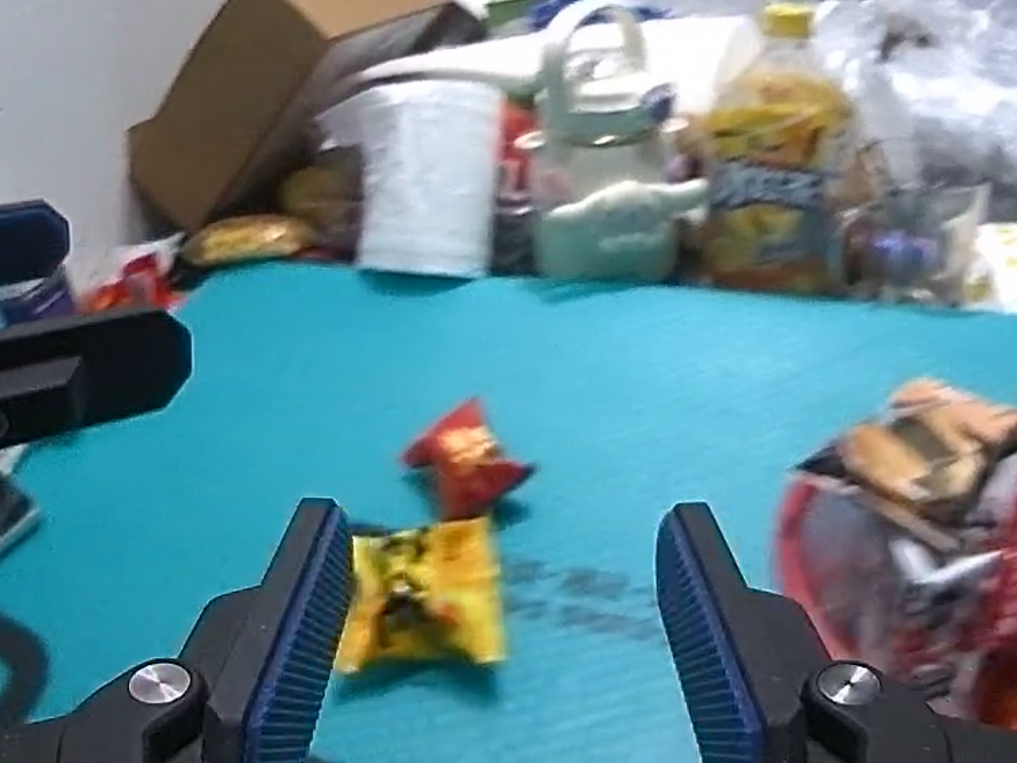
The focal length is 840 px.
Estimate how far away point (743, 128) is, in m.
0.49
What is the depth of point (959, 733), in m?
0.07
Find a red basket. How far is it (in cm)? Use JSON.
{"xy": [808, 531], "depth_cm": 31.6}
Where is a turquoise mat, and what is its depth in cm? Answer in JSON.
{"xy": [522, 327], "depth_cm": 51.3}
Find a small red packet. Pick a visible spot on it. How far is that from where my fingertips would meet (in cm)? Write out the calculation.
Where the fingertips would meet: pixel (510, 535), depth: about 12.9 cm
Small red packet: pixel (467, 454), depth: about 39.5 cm
Forward = object depth - fingertip depth = 39.5 - 12.9 = 26.6 cm
Right of the fingertips: about -1.9 cm
Down from the fingertips: about 3.5 cm
Total distance = sqrt(forward^2 + right^2 + down^2) = sqrt(26.6^2 + (-1.9)^2 + 3.5^2) = 26.9 cm
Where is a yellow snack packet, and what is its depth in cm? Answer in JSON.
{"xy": [420, 592], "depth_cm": 31.5}
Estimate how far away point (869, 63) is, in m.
0.55
